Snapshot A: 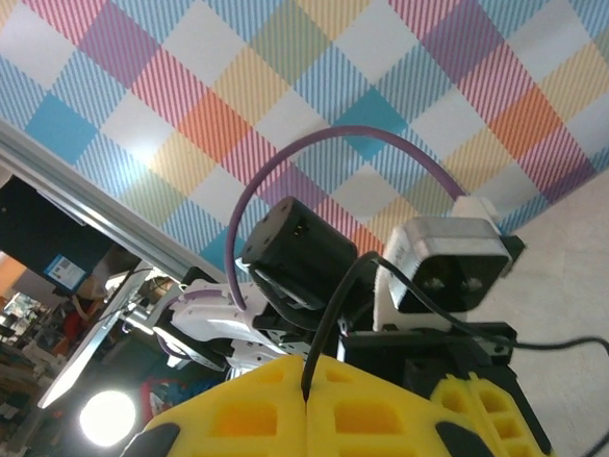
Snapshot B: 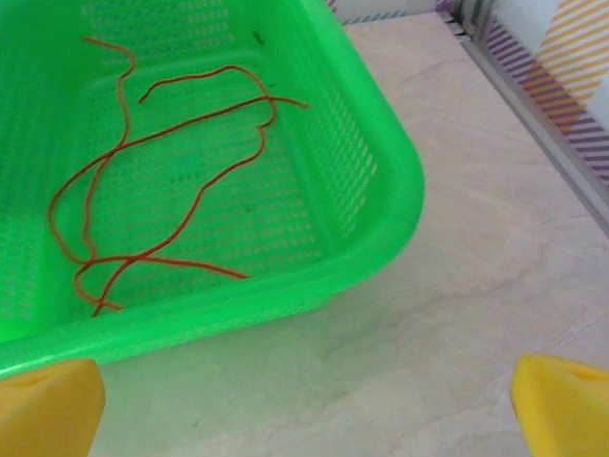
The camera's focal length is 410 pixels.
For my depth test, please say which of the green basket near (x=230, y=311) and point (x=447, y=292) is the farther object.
Point (x=447, y=292) is the farther one.
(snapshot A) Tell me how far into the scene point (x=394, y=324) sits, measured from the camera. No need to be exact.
23 cm from the camera.
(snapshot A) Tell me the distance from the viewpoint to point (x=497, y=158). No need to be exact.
Somewhere near 68 cm.
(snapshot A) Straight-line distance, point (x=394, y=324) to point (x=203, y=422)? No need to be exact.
Just about 18 cm.
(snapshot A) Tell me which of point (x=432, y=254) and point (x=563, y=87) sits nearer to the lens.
Point (x=432, y=254) is closer to the camera.
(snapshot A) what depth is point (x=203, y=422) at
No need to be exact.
That's 6 cm.
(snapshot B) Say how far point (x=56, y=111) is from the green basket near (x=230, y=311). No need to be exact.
approx 31 cm
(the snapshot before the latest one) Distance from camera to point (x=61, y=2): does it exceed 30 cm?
Yep.
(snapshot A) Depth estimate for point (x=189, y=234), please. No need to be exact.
It's about 75 cm away.
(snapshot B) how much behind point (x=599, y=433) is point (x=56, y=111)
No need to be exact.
29 cm more distance.
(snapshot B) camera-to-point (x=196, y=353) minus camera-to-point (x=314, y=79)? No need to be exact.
-4 cm, approximately.
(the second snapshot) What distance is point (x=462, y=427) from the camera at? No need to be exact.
Looks like 22 cm.
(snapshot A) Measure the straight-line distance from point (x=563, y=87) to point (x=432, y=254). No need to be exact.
I get 60 cm.
